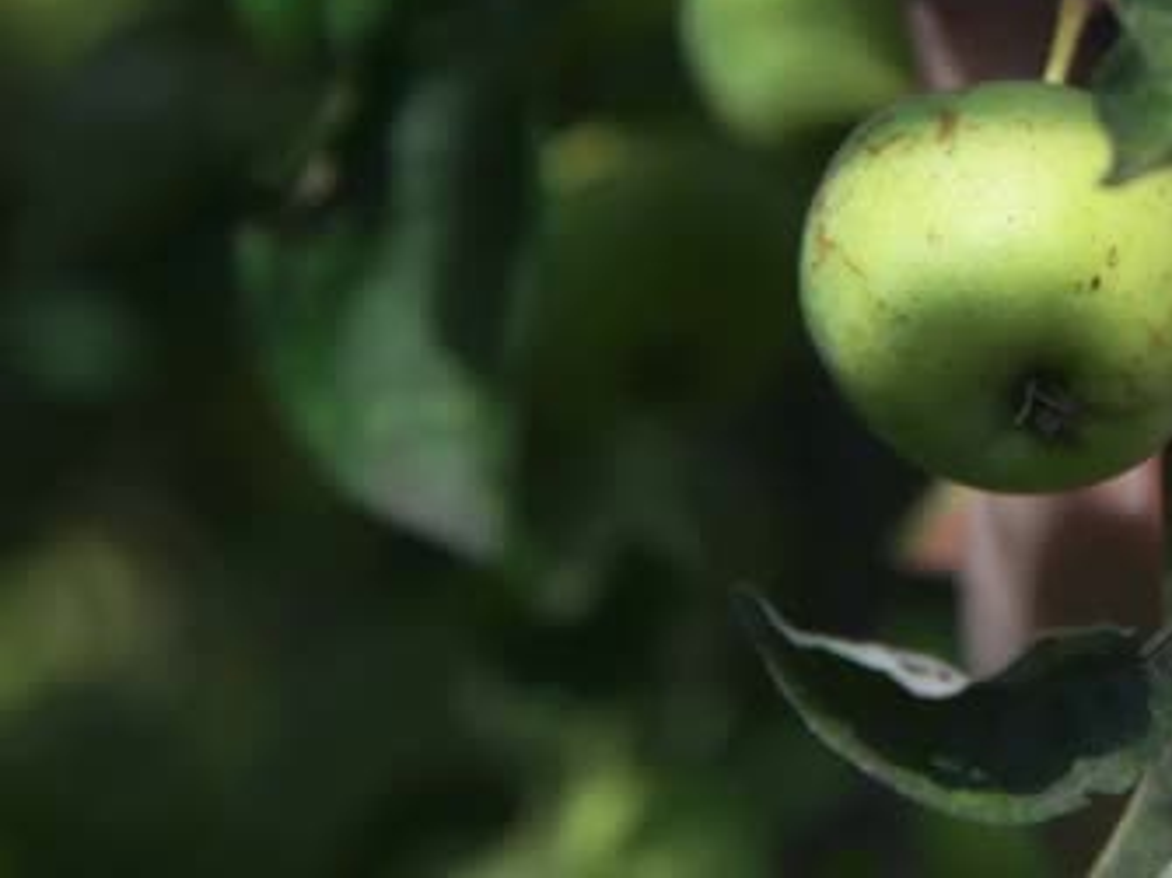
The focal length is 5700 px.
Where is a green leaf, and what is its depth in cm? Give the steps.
Pixel: (404, 320)
Edges: (390, 519), (428, 78)
Size in pixels = sqrt((428 - 390)^2 + (519 - 78)^2) = 443 px
True size ≈ 7.8 cm
Distance = focal length * true size / size in pixels = 5700 * 7.8 / 443 = 100.4 cm
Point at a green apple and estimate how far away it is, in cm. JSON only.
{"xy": [1012, 288], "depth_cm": 75.3}
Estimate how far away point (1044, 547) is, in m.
0.969
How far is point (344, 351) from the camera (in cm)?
100.0
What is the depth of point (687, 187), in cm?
107.1
